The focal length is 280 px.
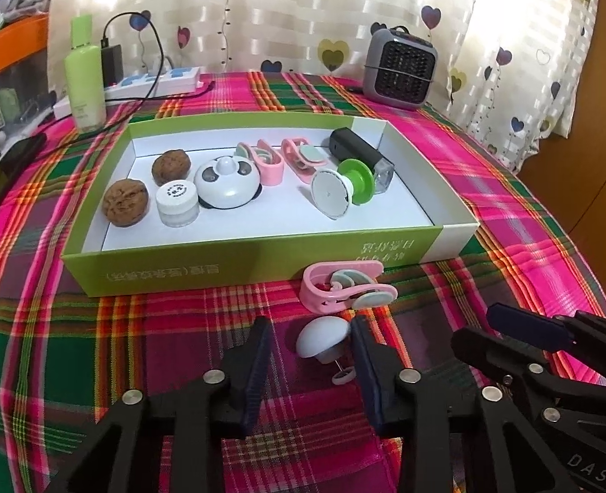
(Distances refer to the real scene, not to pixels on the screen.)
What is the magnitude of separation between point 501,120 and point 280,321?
947mm

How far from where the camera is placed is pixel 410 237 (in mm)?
143

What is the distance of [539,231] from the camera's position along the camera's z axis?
0.232 metres

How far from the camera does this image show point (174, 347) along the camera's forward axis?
114 millimetres

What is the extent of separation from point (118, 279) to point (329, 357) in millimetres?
108

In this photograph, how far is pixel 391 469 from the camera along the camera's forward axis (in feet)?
0.288

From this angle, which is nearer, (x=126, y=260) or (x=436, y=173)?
(x=126, y=260)

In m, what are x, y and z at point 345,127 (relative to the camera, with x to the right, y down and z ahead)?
(0.038, -0.106, 0.229)

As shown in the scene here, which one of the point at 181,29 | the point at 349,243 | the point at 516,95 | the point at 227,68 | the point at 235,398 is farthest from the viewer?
the point at 516,95

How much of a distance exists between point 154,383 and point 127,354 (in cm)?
2.0

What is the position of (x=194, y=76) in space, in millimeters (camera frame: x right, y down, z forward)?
(-159, -248, 327)

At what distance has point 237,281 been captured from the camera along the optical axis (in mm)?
138

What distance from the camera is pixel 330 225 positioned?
0.596 feet

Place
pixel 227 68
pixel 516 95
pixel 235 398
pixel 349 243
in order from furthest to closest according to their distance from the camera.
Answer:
pixel 516 95, pixel 227 68, pixel 349 243, pixel 235 398

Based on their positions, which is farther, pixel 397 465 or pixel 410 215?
pixel 410 215

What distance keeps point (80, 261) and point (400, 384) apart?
14.0cm

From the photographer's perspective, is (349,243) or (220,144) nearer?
(349,243)

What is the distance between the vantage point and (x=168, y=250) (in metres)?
0.110

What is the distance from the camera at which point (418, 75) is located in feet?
1.172

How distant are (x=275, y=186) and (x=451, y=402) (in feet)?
0.579

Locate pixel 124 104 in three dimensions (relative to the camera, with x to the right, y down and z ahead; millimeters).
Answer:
(-259, -206, 303)

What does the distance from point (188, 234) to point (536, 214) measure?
1.239ft

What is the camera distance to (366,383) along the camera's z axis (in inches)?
3.16
